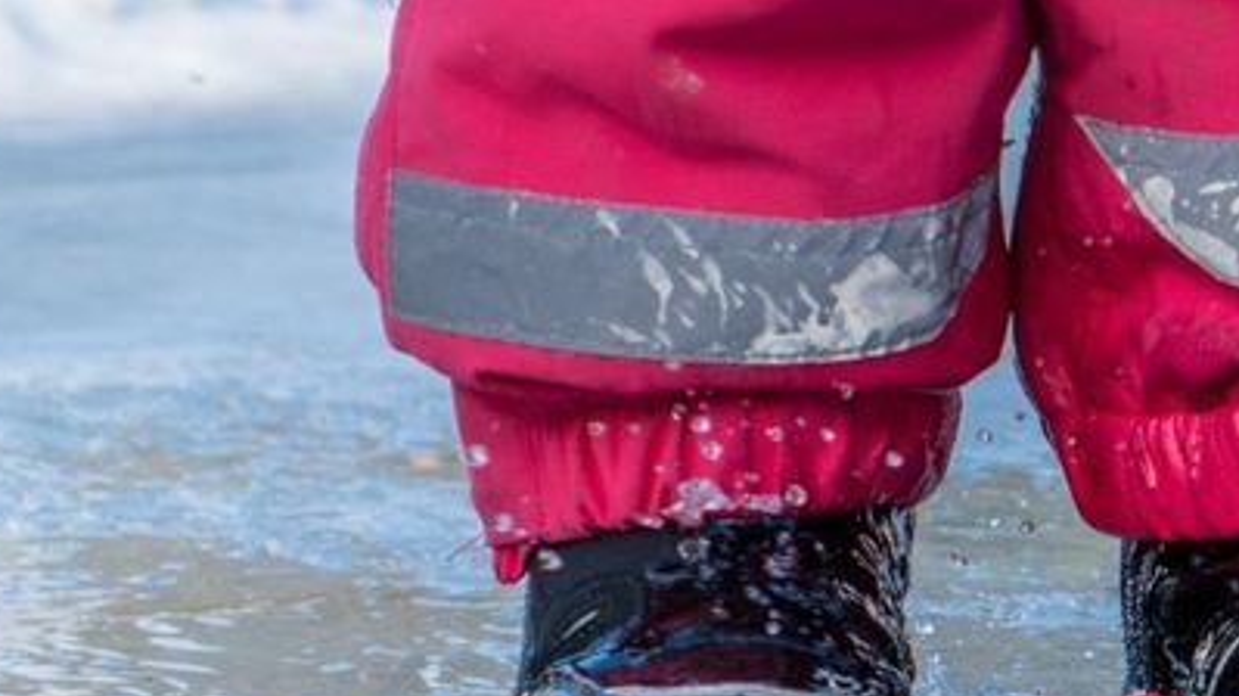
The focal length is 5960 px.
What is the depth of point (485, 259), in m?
1.153
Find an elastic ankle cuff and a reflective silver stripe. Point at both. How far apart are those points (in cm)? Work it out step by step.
Elastic ankle cuff: at (687, 458), depth ~ 115.3 cm
Reflective silver stripe: at (681, 271), depth ~ 113.8 cm
Gap in the image plane ~ 3.6 cm
Depth gap = 115.3 - 113.8 = 1.5 cm
Distance = sqrt(gap in the image plane**2 + depth gap**2) = sqrt(3.6**2 + 1.5**2) = 3.9 cm
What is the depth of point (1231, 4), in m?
1.166
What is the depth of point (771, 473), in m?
1.154
